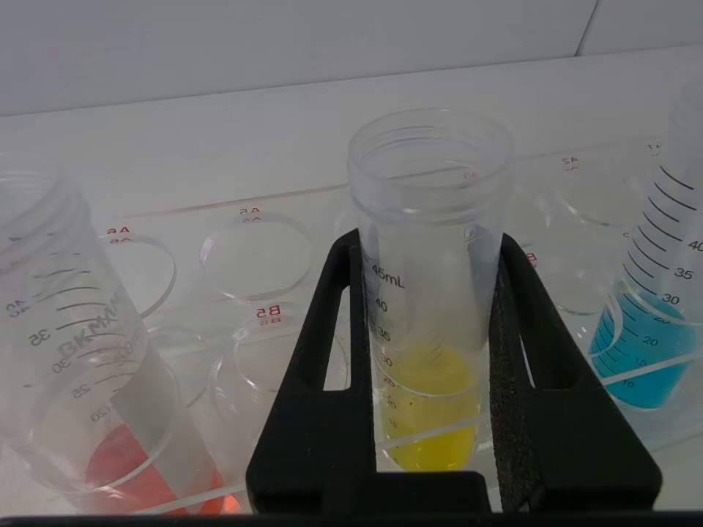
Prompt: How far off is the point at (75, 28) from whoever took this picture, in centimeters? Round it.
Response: 29 centimeters

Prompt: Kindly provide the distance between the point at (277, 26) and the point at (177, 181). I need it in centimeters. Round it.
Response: 12 centimeters

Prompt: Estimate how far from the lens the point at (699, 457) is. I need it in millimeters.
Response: 164 millimeters

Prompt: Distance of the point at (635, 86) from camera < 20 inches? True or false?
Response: true

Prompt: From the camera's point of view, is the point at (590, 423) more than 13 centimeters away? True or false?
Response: false

